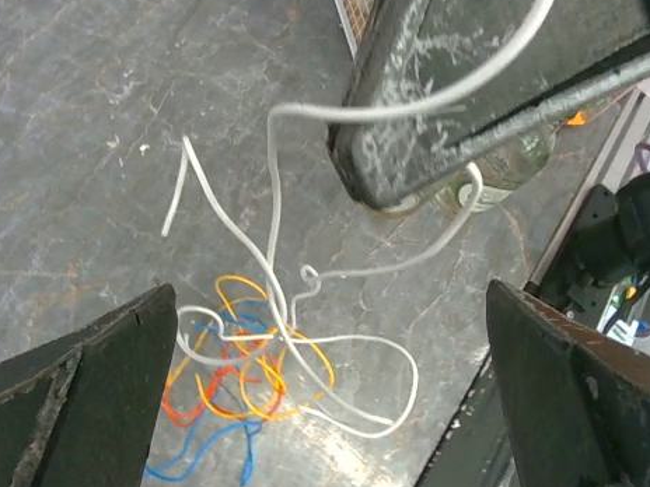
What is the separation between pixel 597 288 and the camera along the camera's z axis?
56.3 centimetres

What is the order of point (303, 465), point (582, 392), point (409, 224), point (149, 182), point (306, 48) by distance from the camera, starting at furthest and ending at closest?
point (306, 48) > point (409, 224) > point (149, 182) > point (303, 465) > point (582, 392)

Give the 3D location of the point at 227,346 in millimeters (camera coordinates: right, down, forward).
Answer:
(-75, 80, 432)

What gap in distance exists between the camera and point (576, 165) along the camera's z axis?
638 millimetres

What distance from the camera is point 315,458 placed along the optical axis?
42.3 centimetres

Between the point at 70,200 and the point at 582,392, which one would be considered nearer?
the point at 582,392

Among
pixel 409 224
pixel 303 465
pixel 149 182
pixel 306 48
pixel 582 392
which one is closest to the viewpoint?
pixel 582 392

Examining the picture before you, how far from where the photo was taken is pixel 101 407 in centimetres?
10.4

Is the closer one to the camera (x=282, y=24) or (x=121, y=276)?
(x=121, y=276)

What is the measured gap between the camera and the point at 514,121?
0.278 ft

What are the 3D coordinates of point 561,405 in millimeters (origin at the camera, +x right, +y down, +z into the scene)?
(43, 29, 99)

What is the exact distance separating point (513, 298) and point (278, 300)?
0.337 meters

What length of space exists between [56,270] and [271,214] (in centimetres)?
17.5

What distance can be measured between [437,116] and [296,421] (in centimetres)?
38.2

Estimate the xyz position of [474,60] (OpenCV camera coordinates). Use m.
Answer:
(0.023, -0.028, 0.083)

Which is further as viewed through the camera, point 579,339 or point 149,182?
point 149,182

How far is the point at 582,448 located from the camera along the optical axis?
3.56 inches

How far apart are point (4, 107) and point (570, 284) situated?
0.542 m

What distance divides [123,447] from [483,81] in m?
0.099

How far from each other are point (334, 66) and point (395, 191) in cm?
51.6

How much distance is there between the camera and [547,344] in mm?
106

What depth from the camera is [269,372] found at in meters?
0.435

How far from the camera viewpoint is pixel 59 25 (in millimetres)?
482
